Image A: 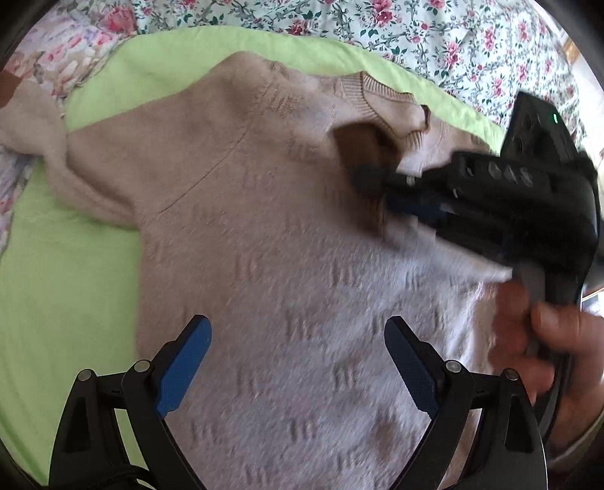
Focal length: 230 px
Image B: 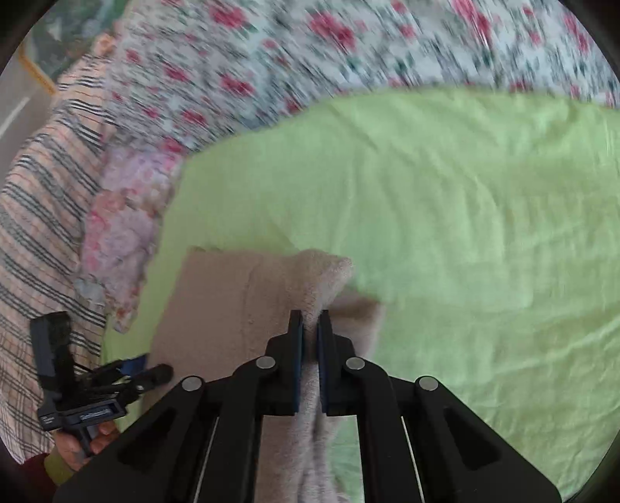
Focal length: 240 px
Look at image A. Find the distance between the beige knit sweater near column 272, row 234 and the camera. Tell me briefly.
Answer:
It's roughly 17.1 cm from the lens.
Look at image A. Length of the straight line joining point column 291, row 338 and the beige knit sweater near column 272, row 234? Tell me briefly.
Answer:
Best guess: 7.6 cm.
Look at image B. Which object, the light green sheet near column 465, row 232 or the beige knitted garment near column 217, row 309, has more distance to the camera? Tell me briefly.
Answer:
The beige knitted garment is the farther one.
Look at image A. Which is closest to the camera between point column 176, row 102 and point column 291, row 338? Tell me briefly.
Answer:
Point column 291, row 338 sits closer.
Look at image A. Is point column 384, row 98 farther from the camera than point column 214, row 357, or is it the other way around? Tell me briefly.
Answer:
Point column 384, row 98 is further away.
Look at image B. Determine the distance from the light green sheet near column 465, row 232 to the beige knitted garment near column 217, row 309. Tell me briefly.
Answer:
About 21.0 cm apart.
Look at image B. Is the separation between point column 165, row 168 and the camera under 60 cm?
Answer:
yes
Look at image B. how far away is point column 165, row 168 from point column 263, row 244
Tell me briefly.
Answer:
Straight line: 37.4 cm.
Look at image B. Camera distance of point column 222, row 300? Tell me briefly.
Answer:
Around 18.5 cm.
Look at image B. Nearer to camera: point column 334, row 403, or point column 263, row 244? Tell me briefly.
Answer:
Point column 334, row 403 sits closer.
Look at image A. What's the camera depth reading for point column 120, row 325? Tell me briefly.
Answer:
Looks like 13.0 cm.
